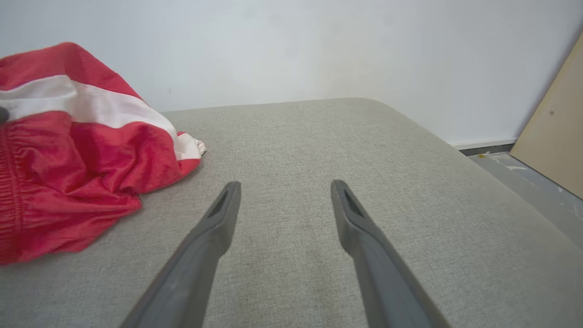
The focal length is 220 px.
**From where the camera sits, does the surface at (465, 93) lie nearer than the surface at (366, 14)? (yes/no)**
No

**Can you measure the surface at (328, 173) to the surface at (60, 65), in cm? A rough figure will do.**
27 centimeters

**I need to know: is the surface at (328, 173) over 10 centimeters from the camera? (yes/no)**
Yes

